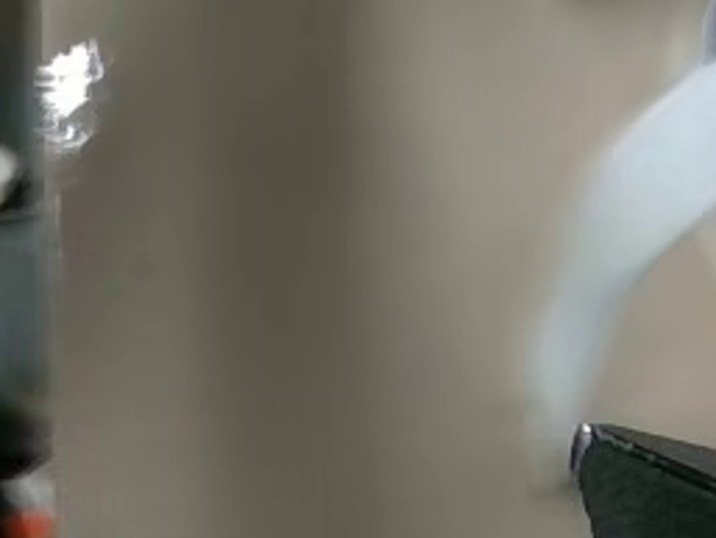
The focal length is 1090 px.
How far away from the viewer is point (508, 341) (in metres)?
0.256

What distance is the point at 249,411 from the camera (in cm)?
25.7

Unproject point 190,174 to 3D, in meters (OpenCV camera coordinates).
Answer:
(-0.047, -0.026, 0.302)

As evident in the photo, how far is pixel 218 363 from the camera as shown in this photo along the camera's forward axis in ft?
0.873

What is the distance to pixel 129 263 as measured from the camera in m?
0.288

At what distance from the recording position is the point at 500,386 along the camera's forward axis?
250mm

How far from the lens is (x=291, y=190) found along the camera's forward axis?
29.3 centimetres

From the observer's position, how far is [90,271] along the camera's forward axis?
289 millimetres

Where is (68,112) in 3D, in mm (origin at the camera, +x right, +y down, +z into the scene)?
(-88, -47, 324)

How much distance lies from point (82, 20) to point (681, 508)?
11.77 inches

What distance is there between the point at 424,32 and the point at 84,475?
15.4 cm

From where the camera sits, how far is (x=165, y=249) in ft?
0.947

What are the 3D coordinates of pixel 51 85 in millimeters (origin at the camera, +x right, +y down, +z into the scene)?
(-95, -58, 333)

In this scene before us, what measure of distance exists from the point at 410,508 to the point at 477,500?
0.047 ft

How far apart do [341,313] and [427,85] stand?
74 mm

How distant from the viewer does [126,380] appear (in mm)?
268
